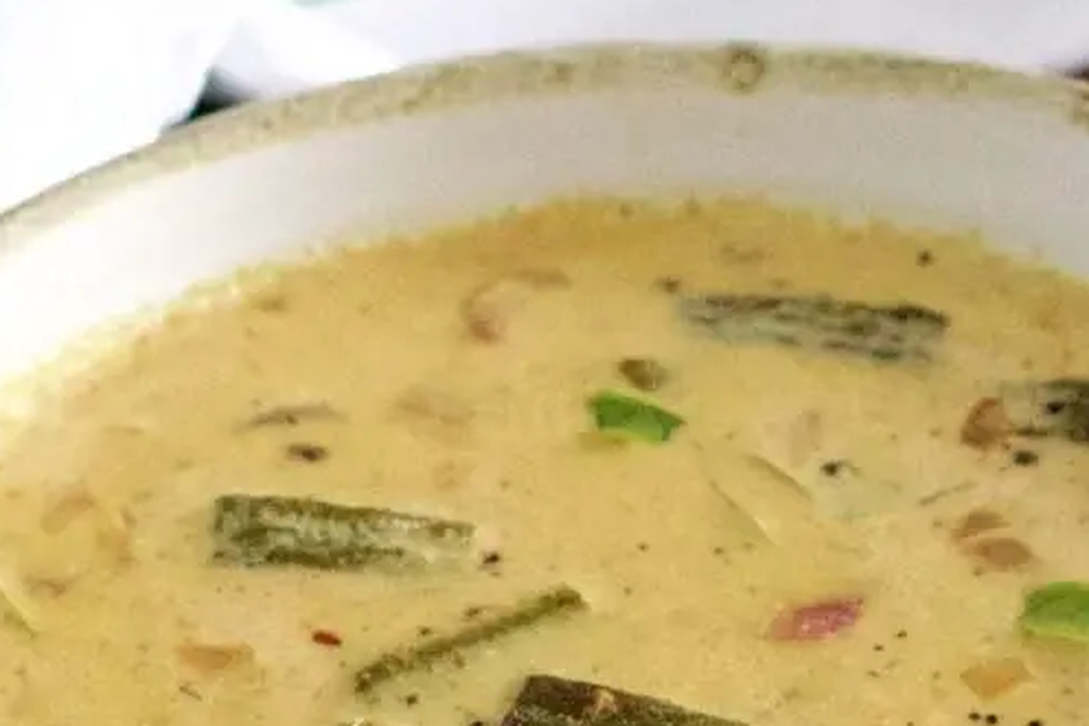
The green okra piece seen at (816, 323): how long? Report lengths in cm. Reply in plain English.
Answer: I'd guess 3.6 centimeters.
depth from camera for the green okra piece seen at (816, 323)
Report lengths in cm. Reply in plain English.
Answer: 52.6 centimeters.
